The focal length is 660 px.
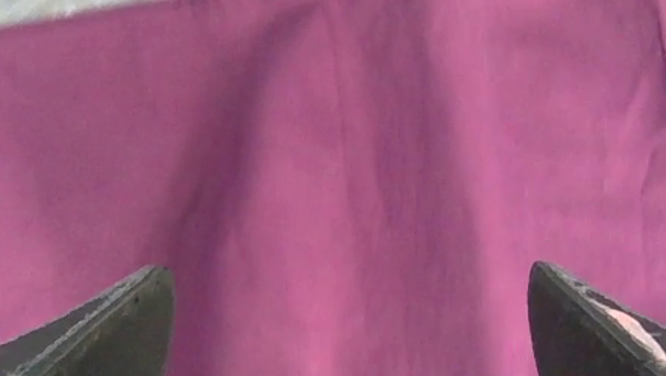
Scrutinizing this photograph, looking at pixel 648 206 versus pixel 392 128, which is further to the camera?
pixel 648 206

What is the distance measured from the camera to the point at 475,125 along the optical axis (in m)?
0.287

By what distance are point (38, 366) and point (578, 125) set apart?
1.076 ft

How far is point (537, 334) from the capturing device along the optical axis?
0.136 metres

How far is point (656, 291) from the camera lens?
36.0 cm

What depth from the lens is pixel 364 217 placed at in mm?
312

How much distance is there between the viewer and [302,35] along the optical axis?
0.308 metres

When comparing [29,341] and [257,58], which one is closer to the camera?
[29,341]

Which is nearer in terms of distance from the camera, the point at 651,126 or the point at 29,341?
the point at 29,341

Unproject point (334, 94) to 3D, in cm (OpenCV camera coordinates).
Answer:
(0.1, -4.4, 31.0)

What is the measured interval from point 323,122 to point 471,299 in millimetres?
106

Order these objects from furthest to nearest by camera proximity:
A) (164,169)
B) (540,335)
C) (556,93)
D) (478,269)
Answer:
(556,93) → (164,169) → (478,269) → (540,335)

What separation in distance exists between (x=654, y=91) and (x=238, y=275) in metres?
0.256

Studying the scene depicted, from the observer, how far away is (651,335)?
0.319 feet

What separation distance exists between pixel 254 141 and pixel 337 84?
49mm

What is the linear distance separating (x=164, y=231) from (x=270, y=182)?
0.187ft

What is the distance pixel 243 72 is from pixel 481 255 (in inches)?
5.58

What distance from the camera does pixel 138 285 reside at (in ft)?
0.419

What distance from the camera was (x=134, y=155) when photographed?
0.305m

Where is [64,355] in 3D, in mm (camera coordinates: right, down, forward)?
(-38, 24, 93)

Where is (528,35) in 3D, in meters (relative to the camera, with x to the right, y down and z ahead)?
(0.110, -0.086, 0.365)

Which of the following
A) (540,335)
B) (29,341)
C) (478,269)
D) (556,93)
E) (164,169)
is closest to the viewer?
(29,341)

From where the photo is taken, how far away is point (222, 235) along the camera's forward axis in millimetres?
295
